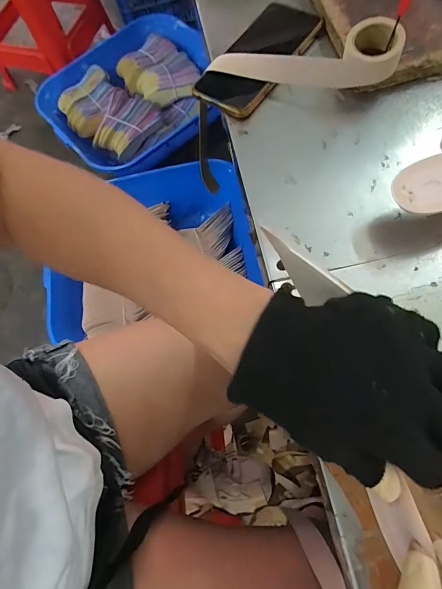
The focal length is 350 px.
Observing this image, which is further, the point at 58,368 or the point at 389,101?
the point at 58,368

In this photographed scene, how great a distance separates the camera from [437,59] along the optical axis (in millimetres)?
351

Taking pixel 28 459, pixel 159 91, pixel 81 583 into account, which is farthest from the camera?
pixel 159 91

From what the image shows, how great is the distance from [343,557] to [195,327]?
18.7 cm

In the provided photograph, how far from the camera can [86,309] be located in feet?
3.319

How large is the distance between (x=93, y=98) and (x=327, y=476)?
138.2 centimetres

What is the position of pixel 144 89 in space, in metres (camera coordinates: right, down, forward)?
(-0.270, -0.726, 1.237)

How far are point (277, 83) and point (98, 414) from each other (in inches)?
16.22

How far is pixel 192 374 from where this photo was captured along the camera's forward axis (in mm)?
418

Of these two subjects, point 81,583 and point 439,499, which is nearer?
point 439,499

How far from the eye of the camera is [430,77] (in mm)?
360

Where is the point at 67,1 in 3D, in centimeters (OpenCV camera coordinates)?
(-65.2, -124.3, 148.2)

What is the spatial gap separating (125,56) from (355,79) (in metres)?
1.231

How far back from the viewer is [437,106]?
350 millimetres

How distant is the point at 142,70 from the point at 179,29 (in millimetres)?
197

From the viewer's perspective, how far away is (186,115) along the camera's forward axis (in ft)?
4.189

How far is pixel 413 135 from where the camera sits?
33.7 centimetres

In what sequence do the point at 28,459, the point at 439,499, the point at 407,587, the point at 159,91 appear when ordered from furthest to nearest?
the point at 159,91 → the point at 28,459 → the point at 439,499 → the point at 407,587

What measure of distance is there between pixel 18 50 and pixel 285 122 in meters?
1.482

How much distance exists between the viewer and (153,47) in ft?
4.065

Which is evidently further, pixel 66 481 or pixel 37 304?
pixel 37 304

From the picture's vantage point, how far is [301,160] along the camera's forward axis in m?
0.348

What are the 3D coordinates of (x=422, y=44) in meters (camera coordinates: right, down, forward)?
(0.204, -0.254, 0.354)
